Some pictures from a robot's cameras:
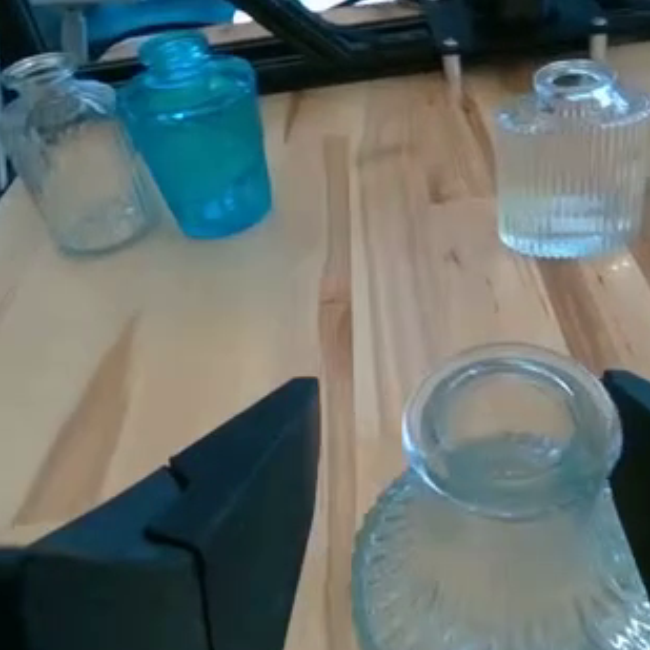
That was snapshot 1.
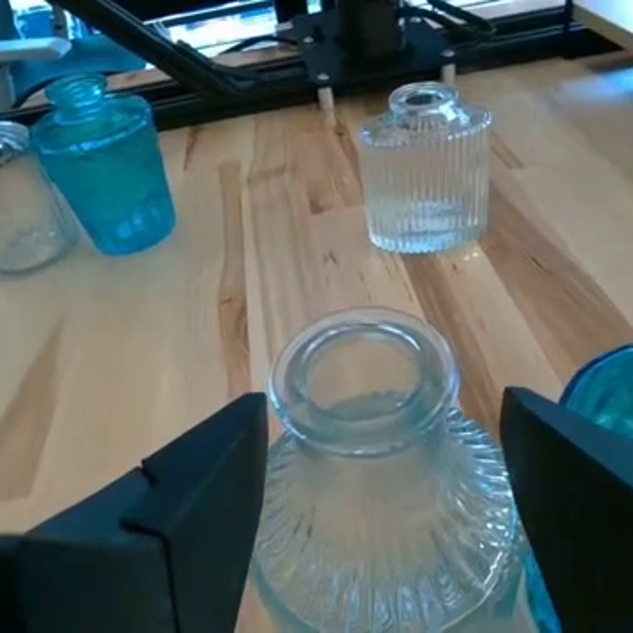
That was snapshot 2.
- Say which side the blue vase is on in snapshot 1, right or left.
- left
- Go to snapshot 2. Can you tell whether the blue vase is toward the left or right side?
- left
